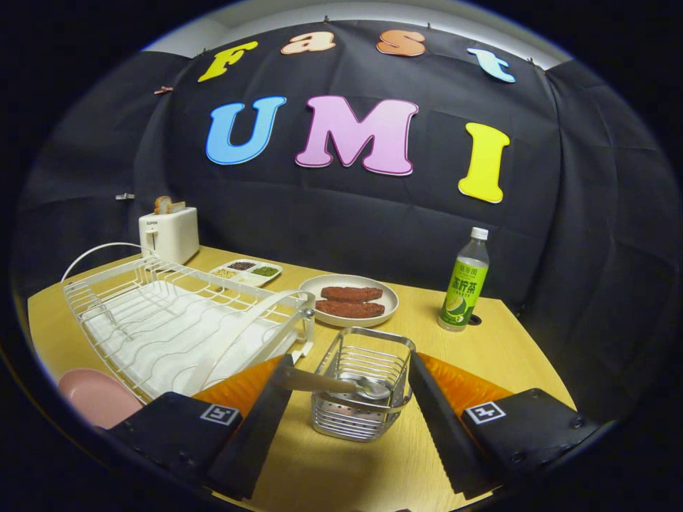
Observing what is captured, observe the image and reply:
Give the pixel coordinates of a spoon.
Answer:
(335, 384)

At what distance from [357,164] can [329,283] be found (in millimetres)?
393

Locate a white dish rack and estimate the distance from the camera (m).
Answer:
(179, 327), 0.289 m

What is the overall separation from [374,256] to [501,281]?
459 mm

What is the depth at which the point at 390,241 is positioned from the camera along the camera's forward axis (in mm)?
667

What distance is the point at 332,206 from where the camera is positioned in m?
0.667

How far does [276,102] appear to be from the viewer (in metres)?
0.602

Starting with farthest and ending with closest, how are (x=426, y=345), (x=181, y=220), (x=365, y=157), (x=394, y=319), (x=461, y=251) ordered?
1. (x=365, y=157)
2. (x=181, y=220)
3. (x=394, y=319)
4. (x=461, y=251)
5. (x=426, y=345)

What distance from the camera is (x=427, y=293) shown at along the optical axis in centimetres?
55.0

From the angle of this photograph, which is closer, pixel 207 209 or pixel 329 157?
pixel 329 157

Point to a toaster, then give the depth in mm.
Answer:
(168, 234), 462 mm

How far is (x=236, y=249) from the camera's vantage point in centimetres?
75.4

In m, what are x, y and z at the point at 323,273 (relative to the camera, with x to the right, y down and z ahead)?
(-0.049, 0.053, 0.630)

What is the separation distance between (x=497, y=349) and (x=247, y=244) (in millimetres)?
765

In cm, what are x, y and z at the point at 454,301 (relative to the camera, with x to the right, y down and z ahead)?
(19.9, 9.2, 37.2)

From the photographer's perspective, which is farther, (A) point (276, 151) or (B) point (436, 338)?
(A) point (276, 151)

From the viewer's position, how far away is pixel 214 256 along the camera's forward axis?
0.667 meters

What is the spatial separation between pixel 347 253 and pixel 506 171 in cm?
60.2

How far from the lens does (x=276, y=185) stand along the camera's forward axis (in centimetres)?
67.5

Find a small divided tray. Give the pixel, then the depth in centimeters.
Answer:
[246, 272], 53.2 centimeters

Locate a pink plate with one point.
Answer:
[97,398]

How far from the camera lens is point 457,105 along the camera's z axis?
1.731 feet

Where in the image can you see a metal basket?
(357, 423)
